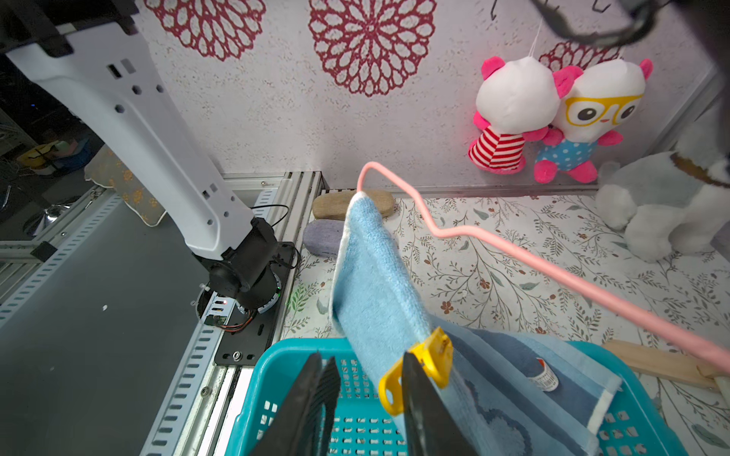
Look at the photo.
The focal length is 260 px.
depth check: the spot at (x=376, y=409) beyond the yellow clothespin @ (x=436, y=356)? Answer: Yes
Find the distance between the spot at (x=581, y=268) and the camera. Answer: 418 millimetres
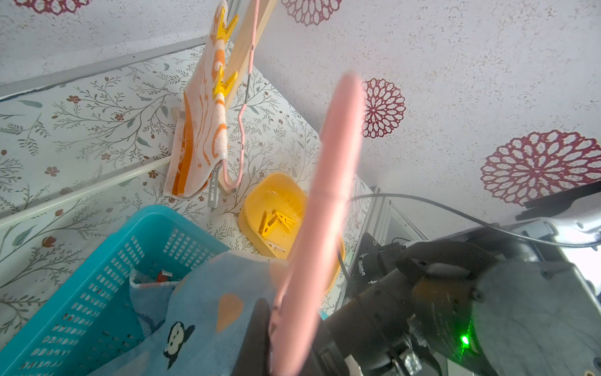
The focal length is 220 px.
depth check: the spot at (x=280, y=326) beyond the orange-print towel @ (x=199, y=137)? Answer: No
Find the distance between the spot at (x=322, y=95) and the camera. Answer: 736 millimetres
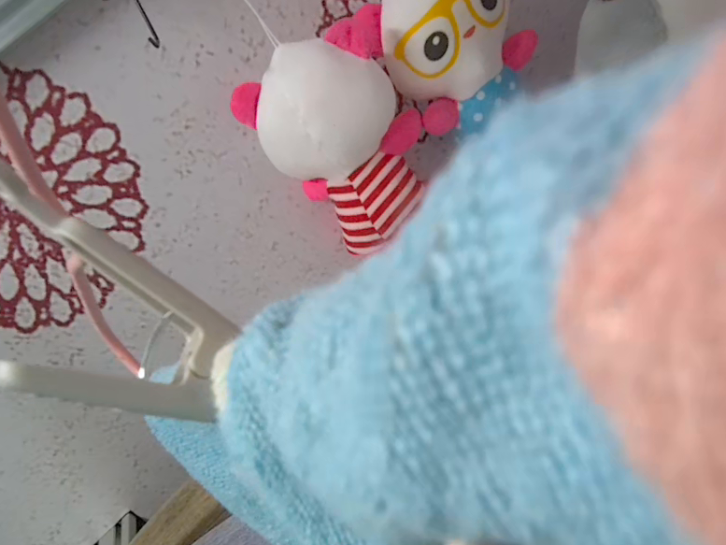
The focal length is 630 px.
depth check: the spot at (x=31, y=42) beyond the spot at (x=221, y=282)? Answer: No
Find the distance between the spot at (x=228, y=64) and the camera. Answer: 586 millimetres
